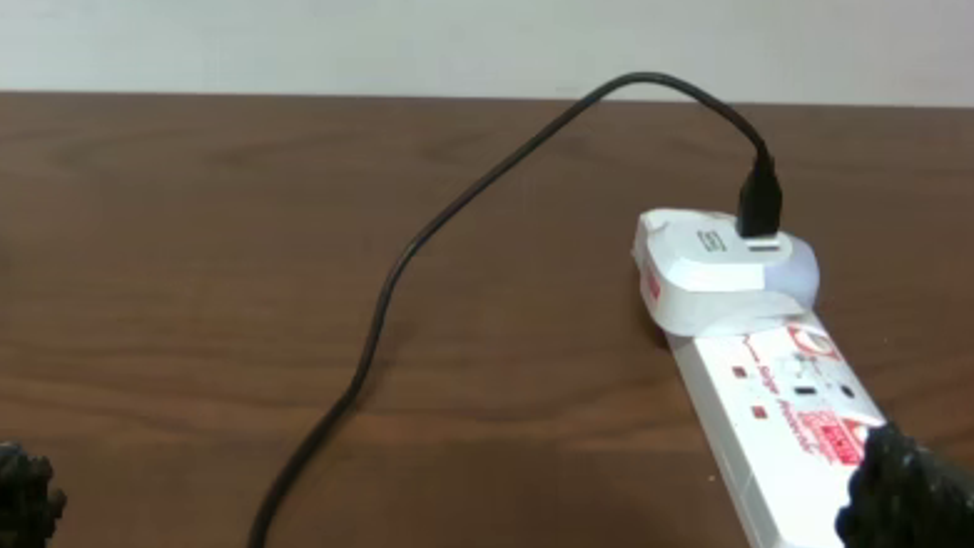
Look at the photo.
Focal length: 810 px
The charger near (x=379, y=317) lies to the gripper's left.
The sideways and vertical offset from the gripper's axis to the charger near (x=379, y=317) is 23 mm left and 115 mm down.
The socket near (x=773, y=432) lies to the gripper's right.
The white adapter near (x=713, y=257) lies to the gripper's right.
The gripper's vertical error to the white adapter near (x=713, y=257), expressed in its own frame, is 79 mm down.
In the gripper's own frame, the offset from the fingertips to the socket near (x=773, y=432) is 121 mm right, 114 mm down and 157 mm forward.
